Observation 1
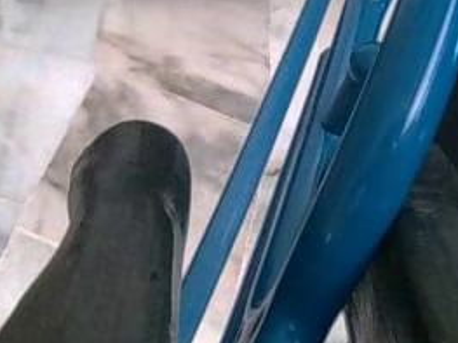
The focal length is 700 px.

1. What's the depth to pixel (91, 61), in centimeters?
Depth: 112.7 cm.
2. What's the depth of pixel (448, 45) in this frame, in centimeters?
Approximately 7.2 cm.
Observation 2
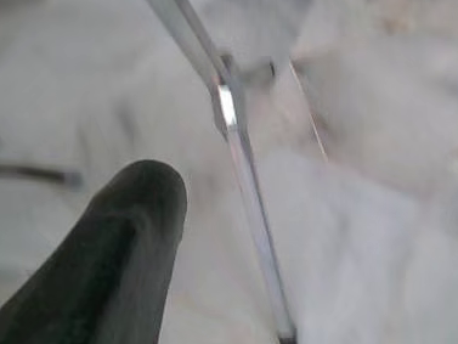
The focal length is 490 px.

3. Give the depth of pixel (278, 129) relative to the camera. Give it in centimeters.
Maybe 77.7 cm.
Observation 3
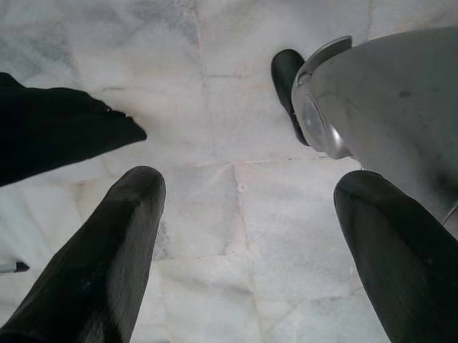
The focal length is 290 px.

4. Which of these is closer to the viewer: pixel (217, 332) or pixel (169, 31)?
Pixel (169, 31).
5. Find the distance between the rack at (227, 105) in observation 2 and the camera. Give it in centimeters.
Roughly 40.6 cm from the viewpoint.
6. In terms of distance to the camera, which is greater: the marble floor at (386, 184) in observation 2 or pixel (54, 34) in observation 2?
Pixel (54, 34) in observation 2 sits farther back.
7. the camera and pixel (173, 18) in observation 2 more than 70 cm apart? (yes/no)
no
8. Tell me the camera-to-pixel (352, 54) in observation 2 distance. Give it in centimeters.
I'd estimate 80.7 cm.
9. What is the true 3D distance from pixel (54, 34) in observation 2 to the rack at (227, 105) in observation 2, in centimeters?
I'd say 62.5 cm.
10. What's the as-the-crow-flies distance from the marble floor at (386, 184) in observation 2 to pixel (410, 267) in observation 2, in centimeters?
Around 12.9 cm.
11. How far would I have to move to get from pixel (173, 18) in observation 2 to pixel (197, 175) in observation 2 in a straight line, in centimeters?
roughly 48.4 cm
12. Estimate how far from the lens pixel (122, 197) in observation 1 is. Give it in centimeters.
About 7.8 cm from the camera.
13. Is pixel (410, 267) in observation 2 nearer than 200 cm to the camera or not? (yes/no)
yes
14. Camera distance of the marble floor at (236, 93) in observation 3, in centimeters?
It's about 56.3 cm away.
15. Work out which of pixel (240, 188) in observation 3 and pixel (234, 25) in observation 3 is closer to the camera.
Pixel (234, 25) in observation 3 is closer.
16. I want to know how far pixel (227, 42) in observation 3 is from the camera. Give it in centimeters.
About 53.2 cm from the camera.
